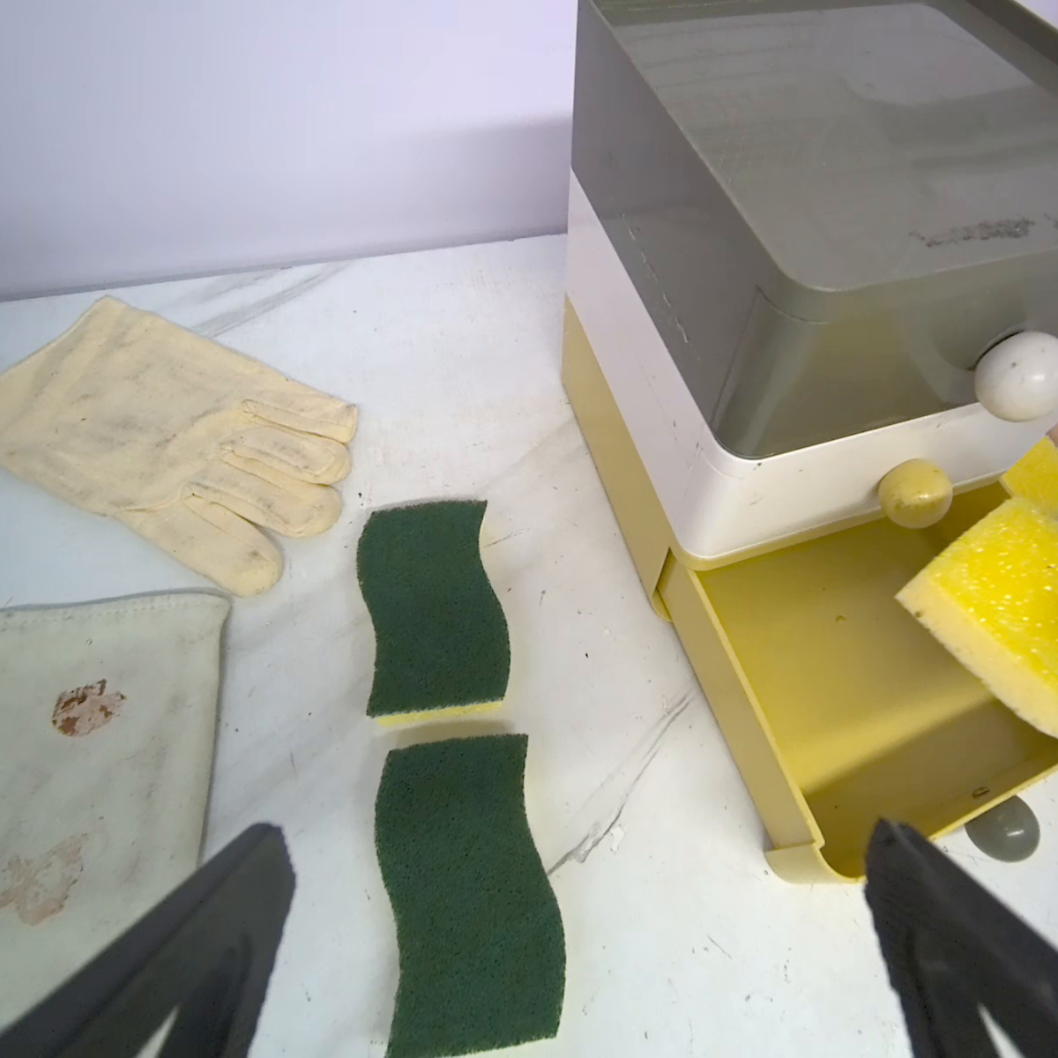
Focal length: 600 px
Width of the cream glove near 147,438 please.
Options: 8.3 centimeters | 13.8 centimeters
=> 13.8 centimeters
Tell me how far into the scene the open drawer near 808,659 sits, measured from the camera.
Options: 19.8 centimeters | 33.4 centimeters | 56.4 centimeters | 11.7 centimeters
=> 33.4 centimeters
The cream glove near 147,438 and the stained white glove near 28,760: which of them is farther from the lens?
Options: the stained white glove | the cream glove
=> the cream glove
